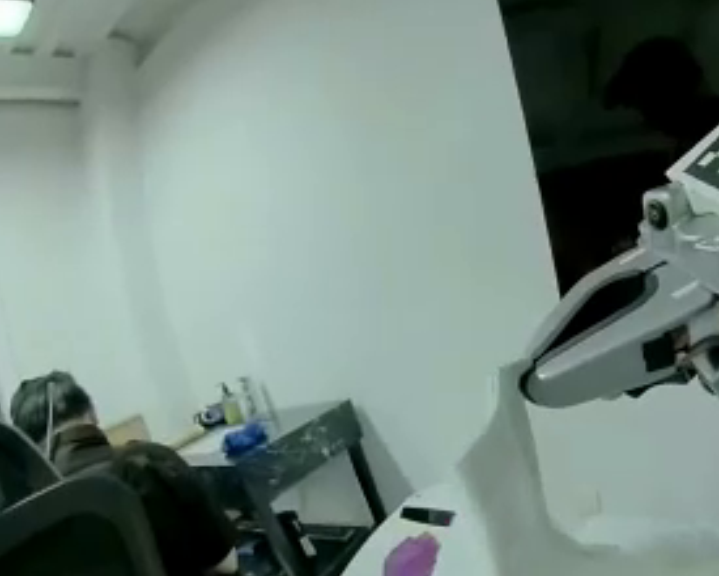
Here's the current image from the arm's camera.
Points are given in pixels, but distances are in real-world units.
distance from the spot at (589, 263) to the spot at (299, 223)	1.11m
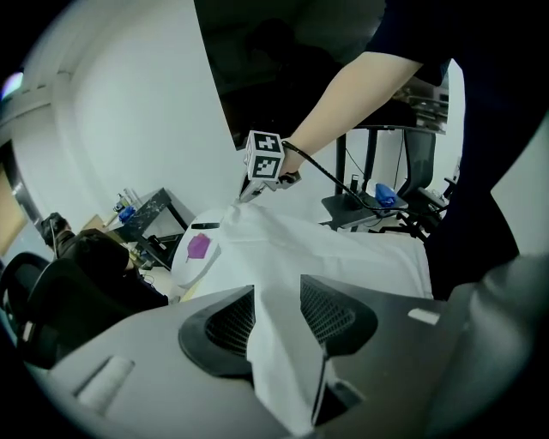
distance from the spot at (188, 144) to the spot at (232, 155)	0.34m
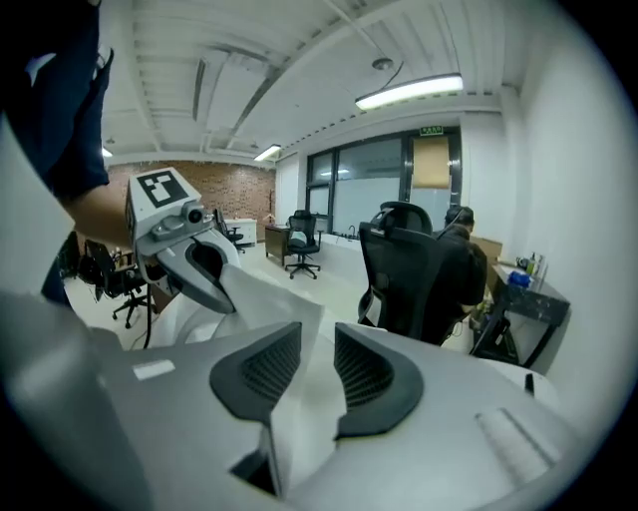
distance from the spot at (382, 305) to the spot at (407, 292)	0.16m
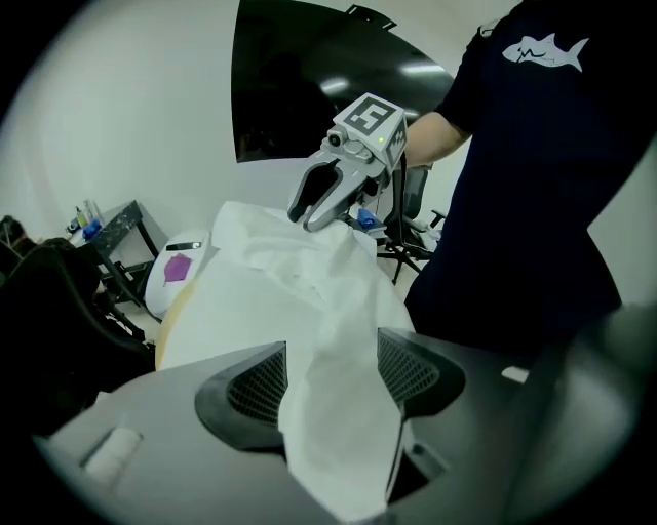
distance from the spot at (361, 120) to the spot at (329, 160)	0.07m
